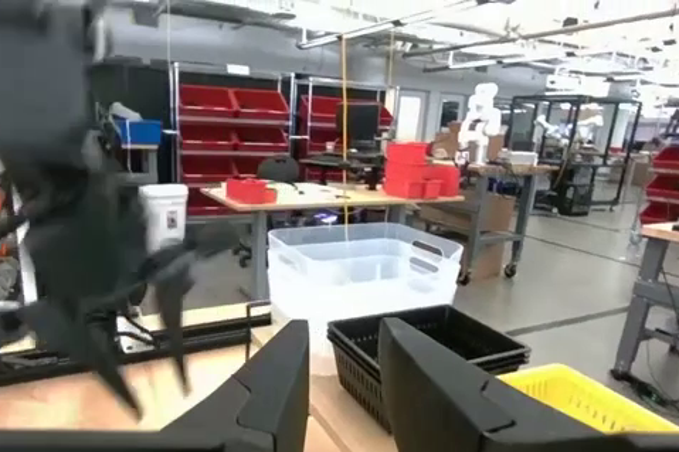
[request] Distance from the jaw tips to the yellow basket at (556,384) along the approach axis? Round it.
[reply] 9 in
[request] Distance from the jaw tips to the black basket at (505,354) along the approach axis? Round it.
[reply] 9 in
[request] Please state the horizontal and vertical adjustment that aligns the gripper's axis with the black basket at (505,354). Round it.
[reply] 6 in right, 6 in down
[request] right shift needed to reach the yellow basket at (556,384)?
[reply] yes
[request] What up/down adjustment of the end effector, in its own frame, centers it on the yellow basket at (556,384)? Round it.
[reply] 7 in down
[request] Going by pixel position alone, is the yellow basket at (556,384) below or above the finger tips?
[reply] below
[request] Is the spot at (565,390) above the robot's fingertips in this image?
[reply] no
